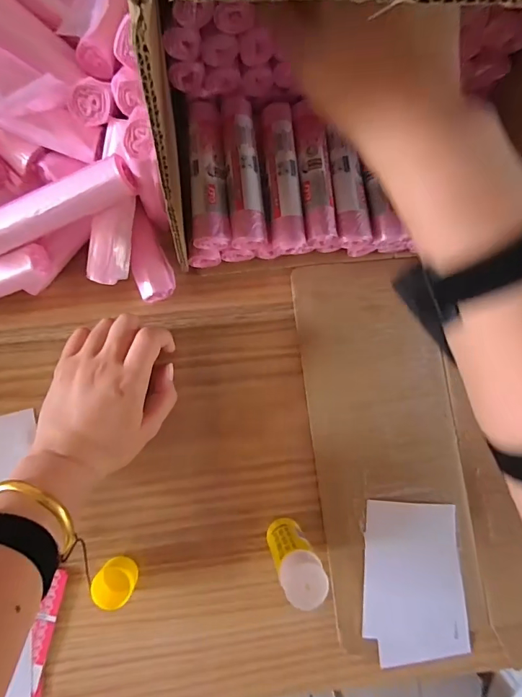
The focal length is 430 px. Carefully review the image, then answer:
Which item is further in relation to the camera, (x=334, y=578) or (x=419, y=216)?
(x=334, y=578)

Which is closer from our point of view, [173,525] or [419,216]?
[419,216]

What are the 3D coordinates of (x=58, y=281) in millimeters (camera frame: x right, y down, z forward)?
(-179, -60, 378)

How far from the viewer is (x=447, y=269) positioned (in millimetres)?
201

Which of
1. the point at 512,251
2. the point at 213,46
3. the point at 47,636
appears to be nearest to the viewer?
the point at 512,251

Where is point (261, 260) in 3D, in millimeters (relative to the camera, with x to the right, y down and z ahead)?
(0, -82, 401)

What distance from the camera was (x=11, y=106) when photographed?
284mm

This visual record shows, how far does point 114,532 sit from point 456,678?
0.769 meters

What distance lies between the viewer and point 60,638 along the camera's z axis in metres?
0.341

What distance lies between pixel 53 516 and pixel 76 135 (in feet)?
0.877

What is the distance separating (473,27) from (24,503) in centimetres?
45.5

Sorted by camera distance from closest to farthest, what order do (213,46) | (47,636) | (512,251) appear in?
(512,251) < (213,46) < (47,636)

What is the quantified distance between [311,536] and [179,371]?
0.182 metres

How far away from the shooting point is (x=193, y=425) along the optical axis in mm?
373

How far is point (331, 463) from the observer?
374mm

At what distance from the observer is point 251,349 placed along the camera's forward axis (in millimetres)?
384

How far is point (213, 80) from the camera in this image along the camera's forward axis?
1.105 feet

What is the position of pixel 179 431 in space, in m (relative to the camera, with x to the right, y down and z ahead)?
(-0.070, 0.072, 0.370)

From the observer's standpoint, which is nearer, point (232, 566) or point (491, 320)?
point (491, 320)

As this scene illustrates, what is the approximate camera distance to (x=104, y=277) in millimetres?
345

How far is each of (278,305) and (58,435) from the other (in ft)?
0.693

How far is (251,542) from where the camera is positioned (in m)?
0.373

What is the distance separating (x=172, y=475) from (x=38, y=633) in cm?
15.6
